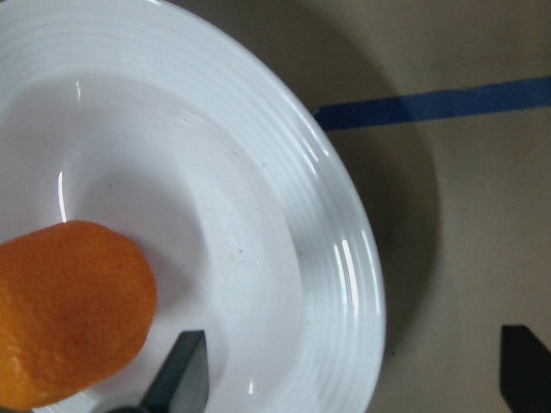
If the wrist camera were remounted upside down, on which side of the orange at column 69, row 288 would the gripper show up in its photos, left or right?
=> left
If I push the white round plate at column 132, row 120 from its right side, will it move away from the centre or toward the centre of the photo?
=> away from the centre
